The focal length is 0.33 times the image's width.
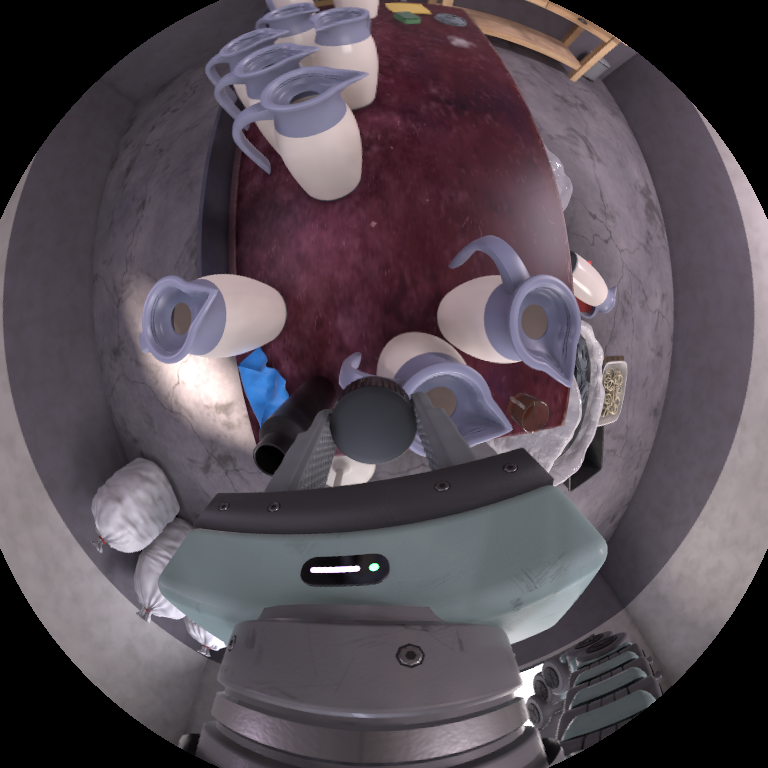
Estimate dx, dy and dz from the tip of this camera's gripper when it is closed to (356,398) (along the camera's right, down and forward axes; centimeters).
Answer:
(-1.0, -1.5, -2.7)

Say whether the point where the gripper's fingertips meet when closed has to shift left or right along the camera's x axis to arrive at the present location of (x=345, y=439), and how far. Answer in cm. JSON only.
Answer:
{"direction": "left", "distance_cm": 1.8}

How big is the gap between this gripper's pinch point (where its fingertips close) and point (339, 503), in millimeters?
120

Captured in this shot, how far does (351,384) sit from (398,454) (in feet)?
0.192

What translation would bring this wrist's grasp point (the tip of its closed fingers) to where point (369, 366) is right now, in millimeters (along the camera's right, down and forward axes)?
(-22, -60, 333)

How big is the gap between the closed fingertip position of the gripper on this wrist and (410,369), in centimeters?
11.1

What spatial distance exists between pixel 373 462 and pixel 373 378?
0.059m

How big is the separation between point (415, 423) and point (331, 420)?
0.055 m

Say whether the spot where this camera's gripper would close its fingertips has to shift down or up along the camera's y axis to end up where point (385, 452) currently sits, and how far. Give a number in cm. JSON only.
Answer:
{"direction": "down", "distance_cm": 2.3}

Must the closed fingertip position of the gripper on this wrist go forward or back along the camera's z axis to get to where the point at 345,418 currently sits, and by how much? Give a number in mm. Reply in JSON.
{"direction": "back", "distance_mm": 23}

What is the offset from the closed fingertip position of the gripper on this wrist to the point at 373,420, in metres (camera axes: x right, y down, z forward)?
(0.001, 0.000, -0.022)

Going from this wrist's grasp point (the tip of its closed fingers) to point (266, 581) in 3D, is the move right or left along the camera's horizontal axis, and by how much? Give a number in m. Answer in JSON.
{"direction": "left", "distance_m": 0.018}

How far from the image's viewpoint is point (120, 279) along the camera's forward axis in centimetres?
99.0

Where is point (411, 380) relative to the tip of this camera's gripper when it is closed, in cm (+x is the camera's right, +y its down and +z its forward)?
(3.4, -2.7, 5.4)

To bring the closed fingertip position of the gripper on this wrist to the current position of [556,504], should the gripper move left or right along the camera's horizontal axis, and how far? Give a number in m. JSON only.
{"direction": "right", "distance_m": 0.048}

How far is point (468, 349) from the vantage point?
1.199ft

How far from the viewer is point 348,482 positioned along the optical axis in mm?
1360

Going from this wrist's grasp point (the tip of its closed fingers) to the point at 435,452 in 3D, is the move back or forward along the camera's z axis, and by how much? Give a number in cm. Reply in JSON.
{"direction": "back", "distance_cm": 8.3}

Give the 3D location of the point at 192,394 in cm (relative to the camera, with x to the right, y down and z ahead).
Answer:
(-117.9, 6.5, 123.8)

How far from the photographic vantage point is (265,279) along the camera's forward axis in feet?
1.511
